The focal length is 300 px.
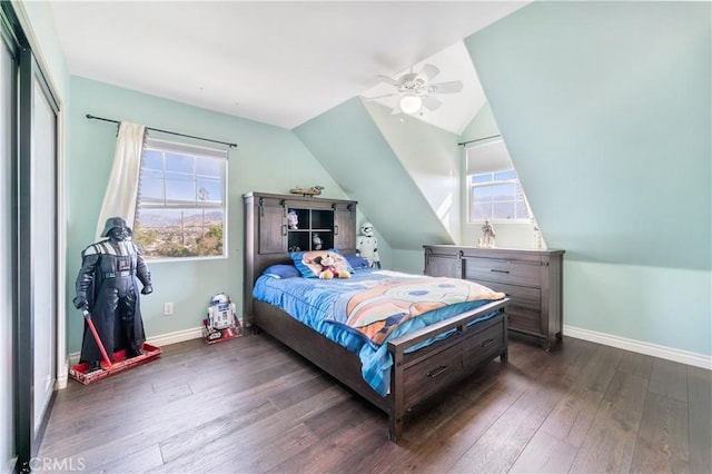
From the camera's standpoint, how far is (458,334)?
2.22 m

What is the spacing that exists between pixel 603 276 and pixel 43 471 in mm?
4655

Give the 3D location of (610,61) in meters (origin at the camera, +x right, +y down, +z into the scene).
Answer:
(1.70, -1.17, 1.99)

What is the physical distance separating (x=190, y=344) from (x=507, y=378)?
3070 millimetres

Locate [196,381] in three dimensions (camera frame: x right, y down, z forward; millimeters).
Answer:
(-1287, 1162, 2396)

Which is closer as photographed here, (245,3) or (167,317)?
(245,3)

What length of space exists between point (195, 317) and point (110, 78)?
245 centimetres

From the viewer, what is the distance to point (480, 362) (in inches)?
96.1

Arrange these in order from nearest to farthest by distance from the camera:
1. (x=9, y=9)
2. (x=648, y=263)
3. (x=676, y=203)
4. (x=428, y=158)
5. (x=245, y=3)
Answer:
(x=9, y=9) → (x=245, y=3) → (x=676, y=203) → (x=648, y=263) → (x=428, y=158)

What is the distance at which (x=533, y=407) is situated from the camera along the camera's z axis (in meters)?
2.04

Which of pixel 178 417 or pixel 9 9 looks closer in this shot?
pixel 9 9

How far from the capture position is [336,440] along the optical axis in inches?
68.3

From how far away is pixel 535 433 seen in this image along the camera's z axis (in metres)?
1.79

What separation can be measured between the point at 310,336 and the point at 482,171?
340 cm

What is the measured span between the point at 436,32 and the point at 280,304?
8.53ft

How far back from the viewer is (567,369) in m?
2.61

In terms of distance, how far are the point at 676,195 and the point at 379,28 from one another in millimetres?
2691

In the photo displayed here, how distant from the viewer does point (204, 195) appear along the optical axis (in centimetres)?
340

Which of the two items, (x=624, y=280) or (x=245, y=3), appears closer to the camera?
(x=245, y=3)

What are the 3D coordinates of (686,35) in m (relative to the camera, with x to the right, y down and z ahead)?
(1.91, -1.17, 1.72)

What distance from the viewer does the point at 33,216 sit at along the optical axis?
162cm

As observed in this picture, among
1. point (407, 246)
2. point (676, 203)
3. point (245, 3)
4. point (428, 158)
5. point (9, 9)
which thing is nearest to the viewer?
point (9, 9)

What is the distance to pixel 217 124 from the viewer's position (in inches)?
135
